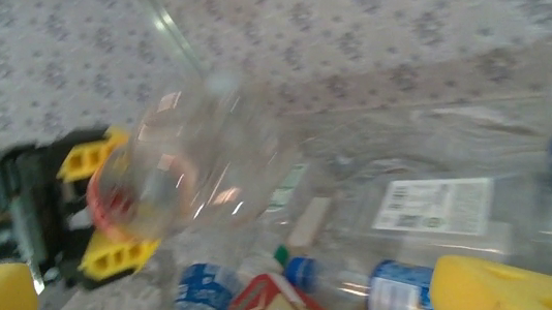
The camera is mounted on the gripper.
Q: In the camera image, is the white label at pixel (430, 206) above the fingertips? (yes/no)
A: Yes.
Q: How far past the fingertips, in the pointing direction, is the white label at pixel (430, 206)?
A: The approach-axis offset between the TCP and the white label at pixel (430, 206) is 20.8 cm.
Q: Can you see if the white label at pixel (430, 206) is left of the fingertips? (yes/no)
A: No.
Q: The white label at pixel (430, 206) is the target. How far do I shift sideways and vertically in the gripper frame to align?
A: The in-plane displacement from the gripper axis to the white label at pixel (430, 206) amounts to 17.0 cm right and 13.3 cm down.
